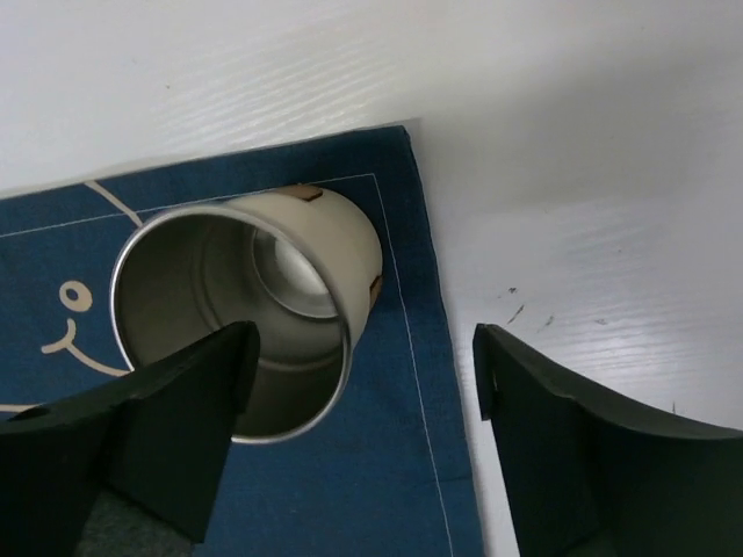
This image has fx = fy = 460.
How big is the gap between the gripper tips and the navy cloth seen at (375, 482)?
132mm
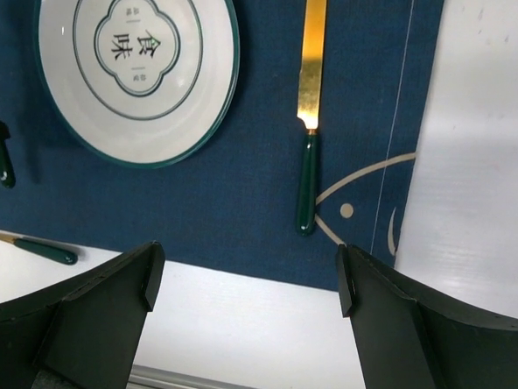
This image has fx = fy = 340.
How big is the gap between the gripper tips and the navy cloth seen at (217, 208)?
154mm
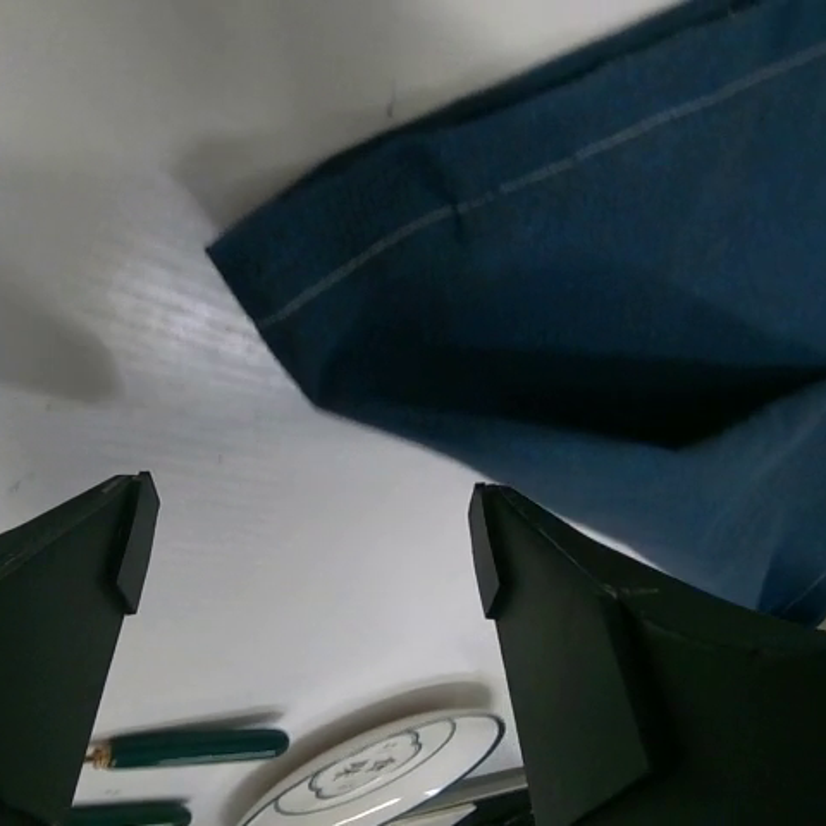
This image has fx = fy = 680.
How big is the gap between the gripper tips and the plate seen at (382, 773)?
349mm
